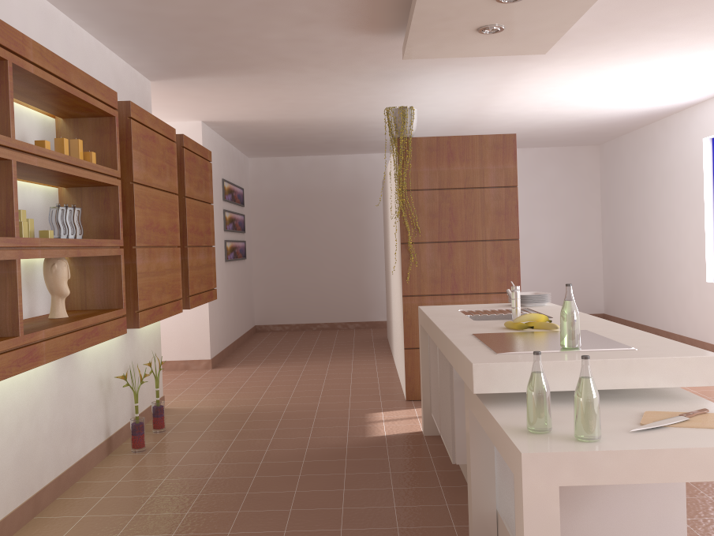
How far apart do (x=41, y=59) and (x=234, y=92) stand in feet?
10.6

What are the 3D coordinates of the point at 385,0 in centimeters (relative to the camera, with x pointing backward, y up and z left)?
(-371, 143, -15)

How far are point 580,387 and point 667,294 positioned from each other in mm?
6691

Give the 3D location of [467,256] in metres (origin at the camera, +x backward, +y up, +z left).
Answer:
(-5.30, 0.08, -0.84)

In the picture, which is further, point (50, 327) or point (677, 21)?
point (677, 21)

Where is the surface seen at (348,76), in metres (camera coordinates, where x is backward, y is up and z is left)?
(-5.38, 1.47, 0.07)

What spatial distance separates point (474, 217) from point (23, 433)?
340 centimetres

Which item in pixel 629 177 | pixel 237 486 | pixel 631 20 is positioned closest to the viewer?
pixel 237 486

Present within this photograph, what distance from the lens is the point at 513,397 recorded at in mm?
2473

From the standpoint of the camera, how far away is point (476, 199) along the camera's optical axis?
529cm

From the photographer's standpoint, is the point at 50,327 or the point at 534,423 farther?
the point at 50,327

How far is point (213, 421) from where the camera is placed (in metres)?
4.90

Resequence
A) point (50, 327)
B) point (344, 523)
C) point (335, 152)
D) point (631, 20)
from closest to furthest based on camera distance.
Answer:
point (50, 327) → point (344, 523) → point (631, 20) → point (335, 152)

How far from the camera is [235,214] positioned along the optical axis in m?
8.71

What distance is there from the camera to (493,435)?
7.29 feet

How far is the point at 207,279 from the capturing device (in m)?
5.35

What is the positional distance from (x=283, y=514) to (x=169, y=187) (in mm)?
2172

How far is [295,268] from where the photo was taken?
32.9ft

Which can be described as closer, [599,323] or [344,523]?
[344,523]

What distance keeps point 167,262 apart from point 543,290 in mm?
6923

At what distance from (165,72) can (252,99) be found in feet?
3.69

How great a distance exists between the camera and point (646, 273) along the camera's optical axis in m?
8.49

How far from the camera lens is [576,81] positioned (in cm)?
582
